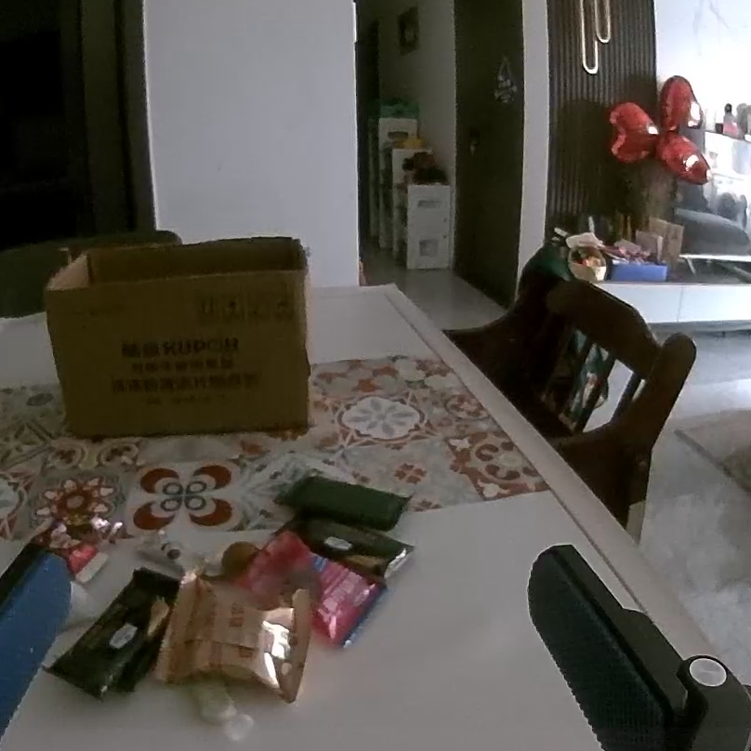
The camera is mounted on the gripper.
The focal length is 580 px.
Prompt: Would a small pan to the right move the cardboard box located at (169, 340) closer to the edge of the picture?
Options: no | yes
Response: yes

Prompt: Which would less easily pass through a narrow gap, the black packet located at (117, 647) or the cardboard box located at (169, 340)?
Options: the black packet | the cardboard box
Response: the cardboard box

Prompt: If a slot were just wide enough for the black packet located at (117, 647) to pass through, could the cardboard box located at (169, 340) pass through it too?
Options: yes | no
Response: no

